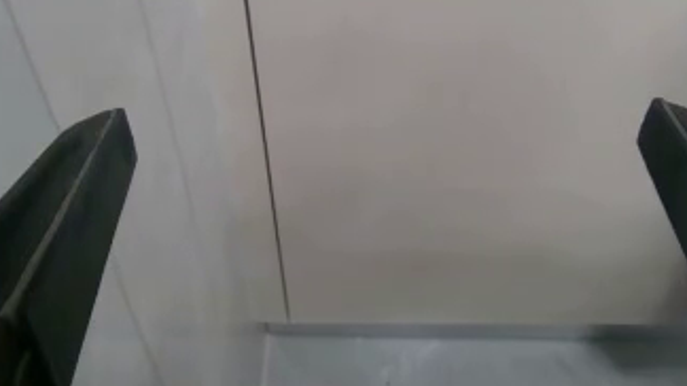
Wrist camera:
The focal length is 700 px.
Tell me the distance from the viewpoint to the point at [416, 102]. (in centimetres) 68.4
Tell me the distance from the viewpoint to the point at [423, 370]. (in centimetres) 83.6
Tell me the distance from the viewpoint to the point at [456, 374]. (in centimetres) 83.2
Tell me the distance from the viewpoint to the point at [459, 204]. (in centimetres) 79.1
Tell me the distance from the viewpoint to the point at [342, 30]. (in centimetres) 62.4
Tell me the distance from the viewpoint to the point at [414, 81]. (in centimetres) 66.5
